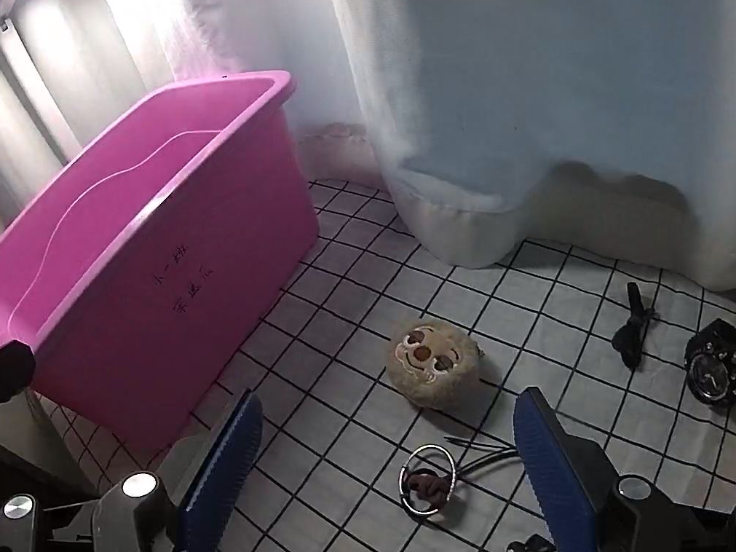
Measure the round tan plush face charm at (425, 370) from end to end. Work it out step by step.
Actual size ≈ 6.4 cm
Edges: (406, 395), (460, 330)
Apparent size = √((460 − 406)² + (395 − 330)²) = 85 px
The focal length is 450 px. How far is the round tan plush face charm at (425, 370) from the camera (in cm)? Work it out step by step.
Distance = focal length × actual size ÷ apparent size = 450 × 6.4 ÷ 85 = 33.9 cm
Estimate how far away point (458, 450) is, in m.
0.319
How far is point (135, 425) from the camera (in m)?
0.325
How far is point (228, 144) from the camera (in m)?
0.310
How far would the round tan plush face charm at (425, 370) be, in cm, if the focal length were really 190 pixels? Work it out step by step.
Distance = focal length × actual size ÷ apparent size = 190 × 6.4 ÷ 85 = 14.3 cm
